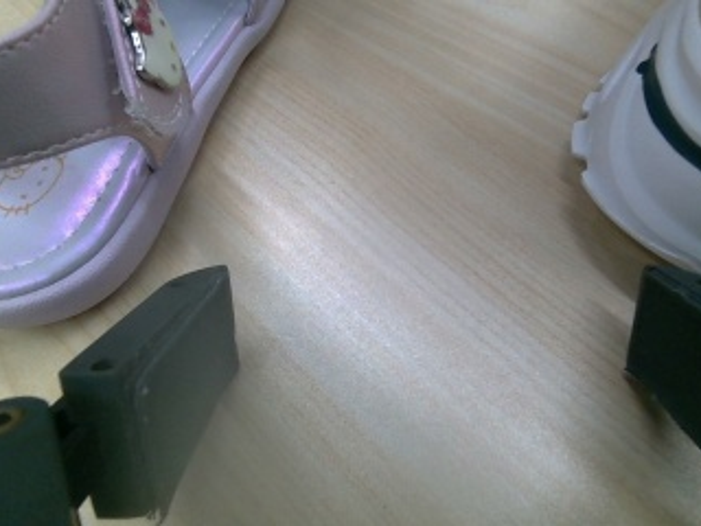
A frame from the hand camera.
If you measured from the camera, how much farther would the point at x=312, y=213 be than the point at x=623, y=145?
0.023 m.

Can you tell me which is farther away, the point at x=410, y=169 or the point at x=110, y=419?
The point at x=410, y=169.

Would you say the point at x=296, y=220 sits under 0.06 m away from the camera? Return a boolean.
False

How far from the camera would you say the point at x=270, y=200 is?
0.122 m.

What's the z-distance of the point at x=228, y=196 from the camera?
0.124 m.

